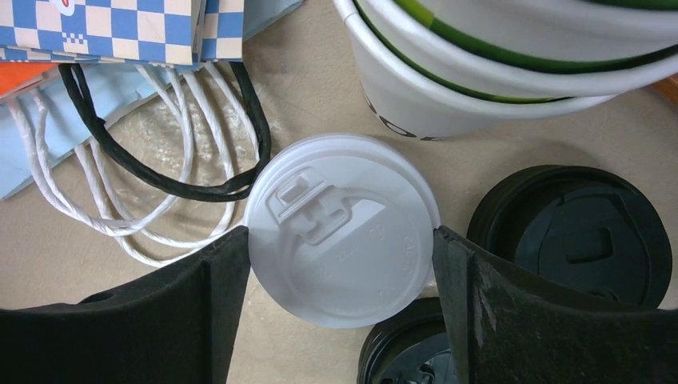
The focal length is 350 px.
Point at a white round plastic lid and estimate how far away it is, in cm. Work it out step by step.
Pixel: (342, 216)
Edges: (342, 134), (342, 327)
Span in pixels = 327 − 134 = 193 px
Physical span ≈ 8.3 cm
Depth = focal length × physical span ÷ span in pixels = 350 × 8.3 ÷ 193 = 15.1 cm
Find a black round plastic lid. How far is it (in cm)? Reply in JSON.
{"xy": [566, 220], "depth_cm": 15.5}
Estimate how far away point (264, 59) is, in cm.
18.6
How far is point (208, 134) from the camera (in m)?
0.190
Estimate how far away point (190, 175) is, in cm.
19.4
